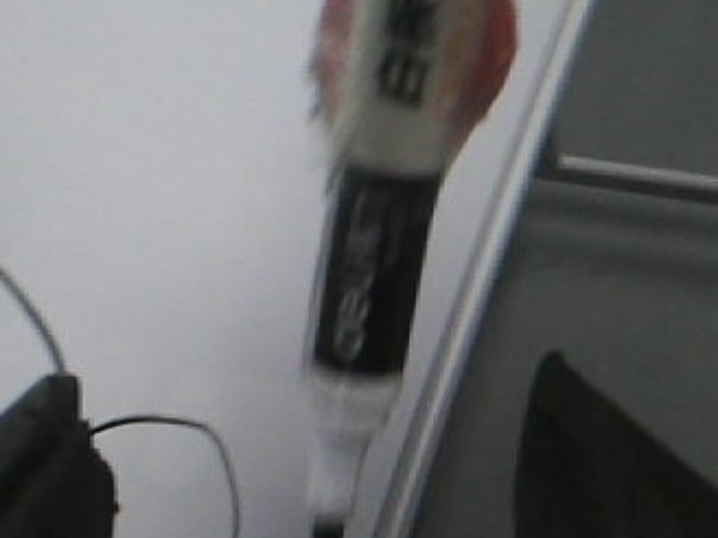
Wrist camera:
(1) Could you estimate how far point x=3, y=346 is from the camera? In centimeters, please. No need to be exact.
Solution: That's 36 cm.
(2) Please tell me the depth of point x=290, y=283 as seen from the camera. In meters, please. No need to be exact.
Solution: The camera is 0.44 m from point x=290, y=283.
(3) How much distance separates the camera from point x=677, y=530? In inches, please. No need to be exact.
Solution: Approximately 3 in.
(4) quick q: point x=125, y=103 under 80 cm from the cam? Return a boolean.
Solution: true
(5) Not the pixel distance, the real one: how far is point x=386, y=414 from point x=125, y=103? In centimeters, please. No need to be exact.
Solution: Just about 28 cm.
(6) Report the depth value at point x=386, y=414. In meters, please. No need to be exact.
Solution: Depth: 0.15 m.
